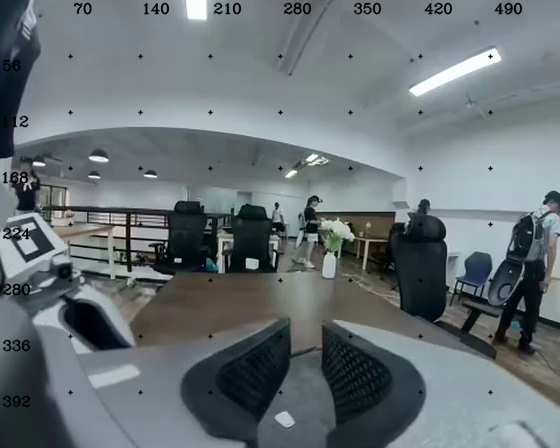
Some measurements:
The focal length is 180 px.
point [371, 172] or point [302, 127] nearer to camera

point [302, 127]

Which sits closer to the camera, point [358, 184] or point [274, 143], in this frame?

point [274, 143]

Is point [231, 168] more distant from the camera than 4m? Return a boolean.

true

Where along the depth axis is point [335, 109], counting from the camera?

2.60m

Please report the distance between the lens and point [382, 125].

2.84m

